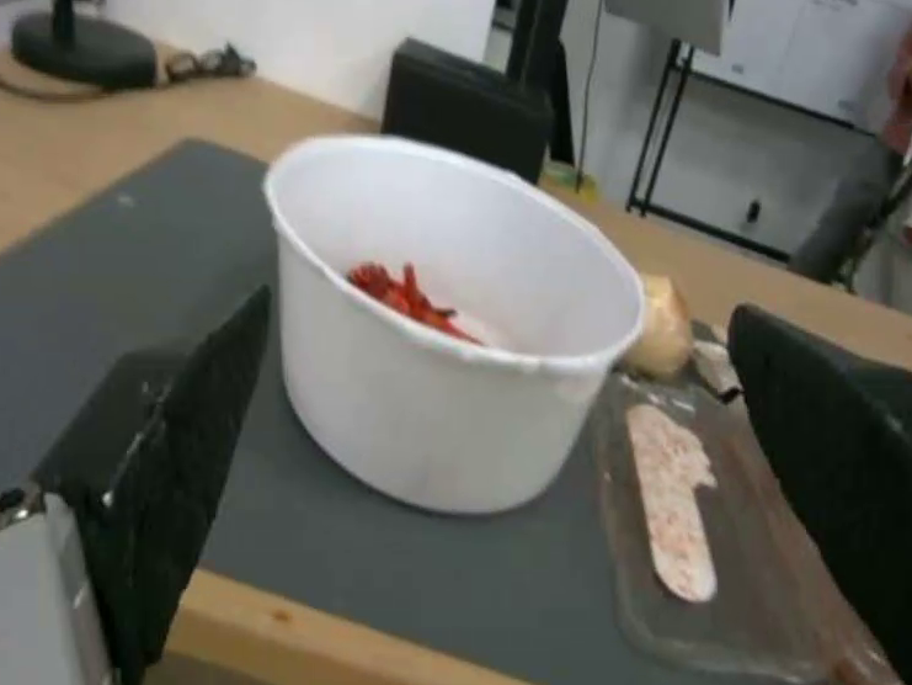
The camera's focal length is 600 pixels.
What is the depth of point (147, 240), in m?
0.444
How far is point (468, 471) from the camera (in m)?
0.312
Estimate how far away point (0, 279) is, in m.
0.366
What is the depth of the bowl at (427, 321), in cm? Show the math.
True size ≈ 17.7 cm
Edge pixels: (277, 234), (587, 414)
Size in the image = √((587 - 277)² + (414 - 234)²) = 358 px
Depth = focal length × true size / size in the image = 600 × 17.7 / 358 = 29.7 cm
